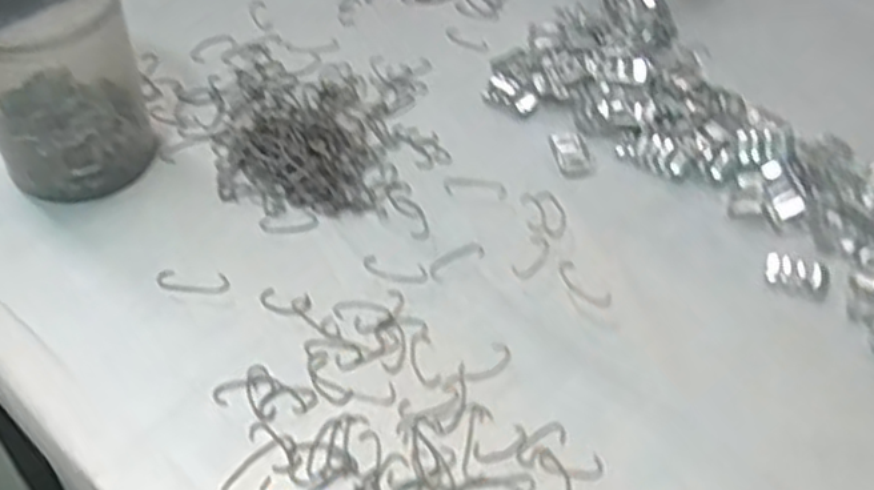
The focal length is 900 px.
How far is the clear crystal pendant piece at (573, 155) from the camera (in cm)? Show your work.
Opposite edges: (563, 132), (579, 177)
Real size ≈ 3.5 cm
Apparent size = √((579 - 563)² + (177 - 132)²) = 48 px
Depth = focal length · real size / apparent size = 900 · 3.5 / 48 = 65.6 cm
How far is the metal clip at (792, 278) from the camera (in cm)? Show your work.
Opposite edges: (764, 267), (828, 283)
Real size ≈ 4.4 cm
Apparent size = √((828 - 764)² + (283 - 267)²) = 66 px
Depth = focal length · real size / apparent size = 900 · 4.4 / 66 = 60.0 cm
